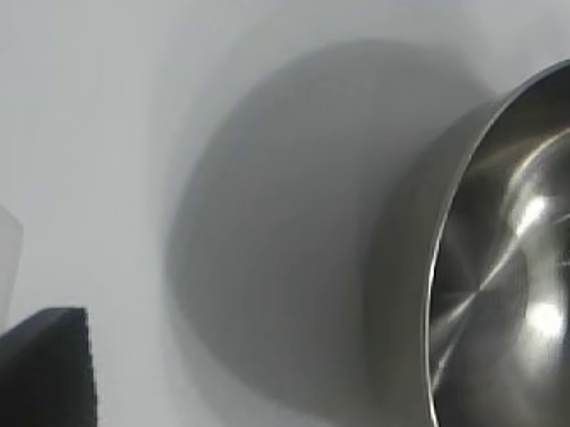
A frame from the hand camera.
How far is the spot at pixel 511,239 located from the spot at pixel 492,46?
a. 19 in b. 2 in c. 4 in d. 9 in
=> c
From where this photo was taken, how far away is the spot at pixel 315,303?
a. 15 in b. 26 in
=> a
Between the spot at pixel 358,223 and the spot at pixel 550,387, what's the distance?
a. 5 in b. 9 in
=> a
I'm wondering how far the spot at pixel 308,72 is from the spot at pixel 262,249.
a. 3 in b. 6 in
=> a
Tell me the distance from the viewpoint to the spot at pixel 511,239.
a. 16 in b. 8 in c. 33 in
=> a
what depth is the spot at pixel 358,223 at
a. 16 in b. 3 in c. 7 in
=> a
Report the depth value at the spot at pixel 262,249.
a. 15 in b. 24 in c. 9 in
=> a
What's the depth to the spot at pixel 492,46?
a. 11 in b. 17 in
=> b
